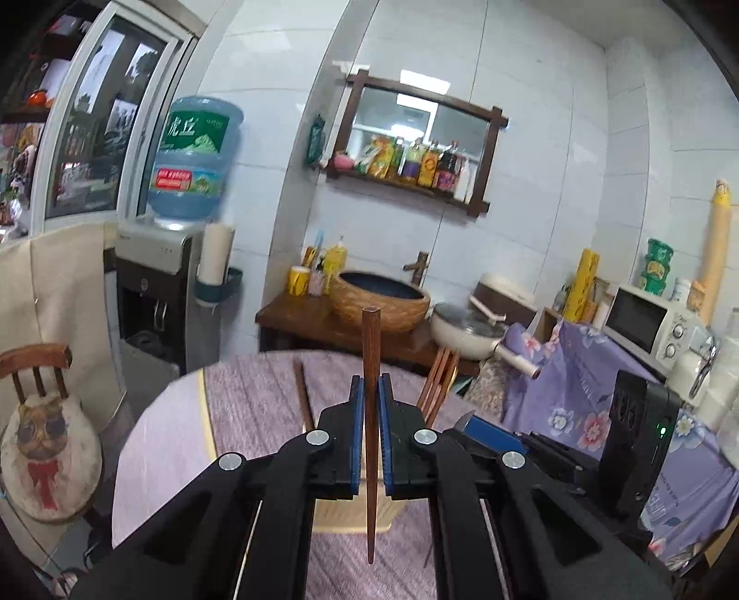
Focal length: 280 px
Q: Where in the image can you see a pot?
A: (x=467, y=333)
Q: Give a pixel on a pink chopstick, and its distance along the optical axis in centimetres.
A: No pink chopstick in view, so I can't say.
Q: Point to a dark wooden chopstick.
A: (x=370, y=342)
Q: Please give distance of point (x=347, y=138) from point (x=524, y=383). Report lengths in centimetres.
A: Close to 123.0 centimetres.
